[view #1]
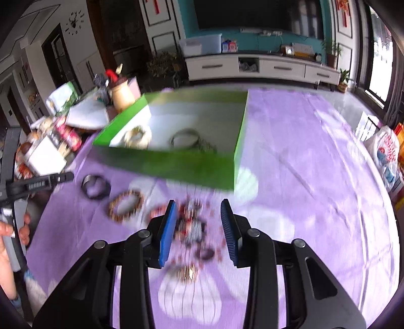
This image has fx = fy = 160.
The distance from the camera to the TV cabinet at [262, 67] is 142.0 cm.
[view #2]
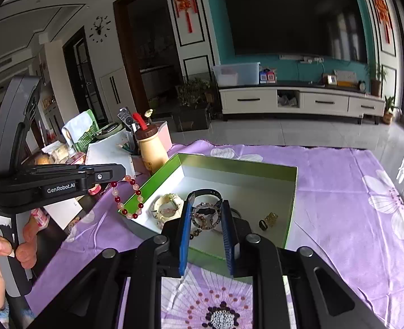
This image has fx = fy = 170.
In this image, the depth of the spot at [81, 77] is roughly 282.7 cm.
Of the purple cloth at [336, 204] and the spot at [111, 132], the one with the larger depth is the spot at [111, 132].
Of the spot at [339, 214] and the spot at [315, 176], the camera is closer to the spot at [339, 214].
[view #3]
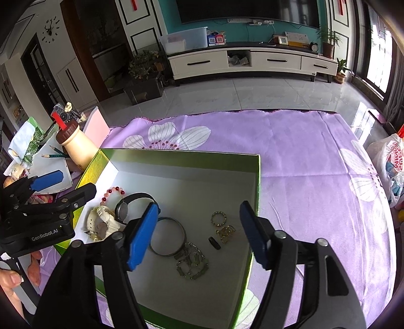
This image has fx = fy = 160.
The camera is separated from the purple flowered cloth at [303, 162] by 23.7 cm.
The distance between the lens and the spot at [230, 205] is 21.6 cm.
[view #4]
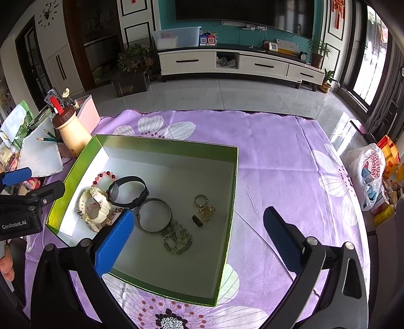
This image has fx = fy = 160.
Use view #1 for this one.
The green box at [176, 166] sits 21.2 cm from the camera.
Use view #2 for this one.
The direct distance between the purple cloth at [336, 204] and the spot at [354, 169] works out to 15.9 cm.
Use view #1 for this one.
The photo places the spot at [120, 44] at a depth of 261.9 cm.
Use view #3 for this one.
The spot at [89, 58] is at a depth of 155.0 cm.
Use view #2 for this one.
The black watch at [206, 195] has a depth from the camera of 37.1 cm.
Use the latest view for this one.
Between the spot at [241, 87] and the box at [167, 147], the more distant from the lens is the spot at [241, 87].
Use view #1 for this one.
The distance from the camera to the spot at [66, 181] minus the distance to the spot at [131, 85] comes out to -28.4 cm.
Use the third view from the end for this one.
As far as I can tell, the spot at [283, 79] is 167.8 cm from the camera.
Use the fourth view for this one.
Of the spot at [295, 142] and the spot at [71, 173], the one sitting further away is the spot at [295, 142].
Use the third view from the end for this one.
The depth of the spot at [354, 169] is 33.0 cm.
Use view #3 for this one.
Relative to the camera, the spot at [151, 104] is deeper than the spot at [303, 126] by 117.3 cm.
